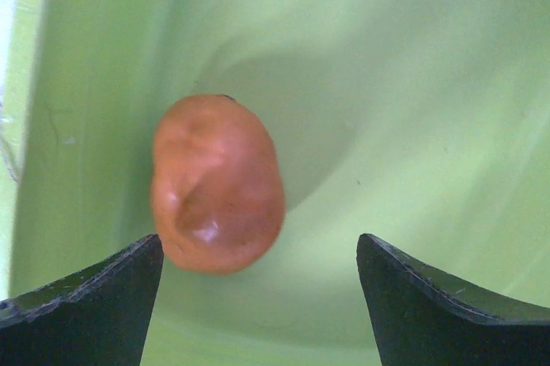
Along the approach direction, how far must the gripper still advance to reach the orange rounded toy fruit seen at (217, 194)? 0.7 in
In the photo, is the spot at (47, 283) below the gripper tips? yes
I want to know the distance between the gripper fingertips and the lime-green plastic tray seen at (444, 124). 5.8 in
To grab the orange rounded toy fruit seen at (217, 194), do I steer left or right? left
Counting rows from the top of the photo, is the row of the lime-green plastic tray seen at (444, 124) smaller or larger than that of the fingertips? smaller
